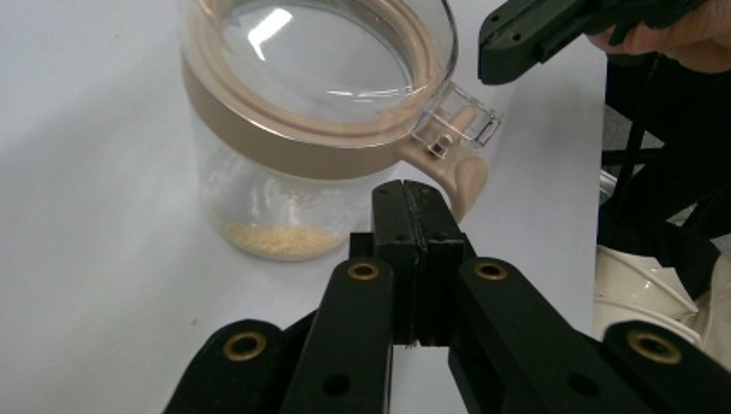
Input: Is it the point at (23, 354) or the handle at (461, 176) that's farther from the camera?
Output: point at (23, 354)
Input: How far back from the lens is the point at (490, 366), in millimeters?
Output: 70
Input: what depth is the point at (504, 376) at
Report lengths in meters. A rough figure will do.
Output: 0.06
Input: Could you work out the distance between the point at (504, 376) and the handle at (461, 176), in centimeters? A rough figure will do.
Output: 6
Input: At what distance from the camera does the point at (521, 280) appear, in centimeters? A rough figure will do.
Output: 7
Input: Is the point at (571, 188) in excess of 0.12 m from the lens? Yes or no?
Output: Yes
